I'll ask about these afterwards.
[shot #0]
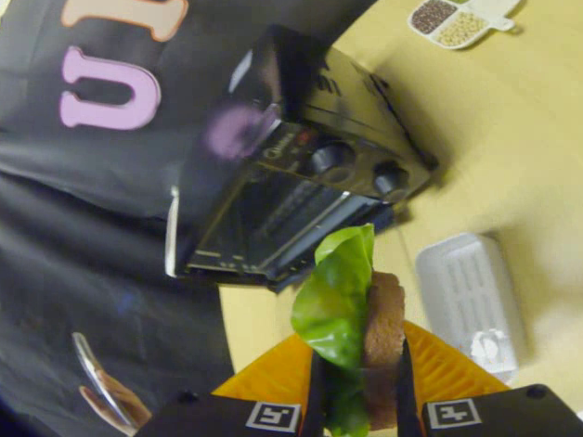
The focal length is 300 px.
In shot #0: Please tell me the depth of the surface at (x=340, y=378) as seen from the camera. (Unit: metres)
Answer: 0.098 metres
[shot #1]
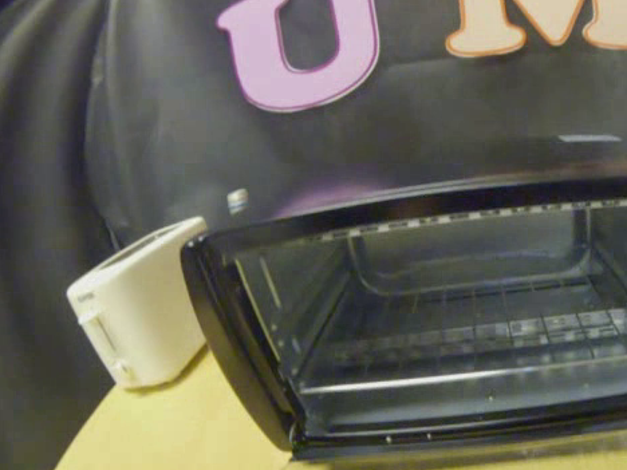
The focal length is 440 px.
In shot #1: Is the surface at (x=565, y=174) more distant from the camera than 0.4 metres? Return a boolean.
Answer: false
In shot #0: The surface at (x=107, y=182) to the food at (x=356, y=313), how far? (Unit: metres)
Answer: 1.080 metres
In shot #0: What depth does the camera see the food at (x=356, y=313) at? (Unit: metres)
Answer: 0.105 metres
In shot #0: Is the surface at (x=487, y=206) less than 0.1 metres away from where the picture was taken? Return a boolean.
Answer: false
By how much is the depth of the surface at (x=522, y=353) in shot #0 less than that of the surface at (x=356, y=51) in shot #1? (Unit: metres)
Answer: 0.478 metres
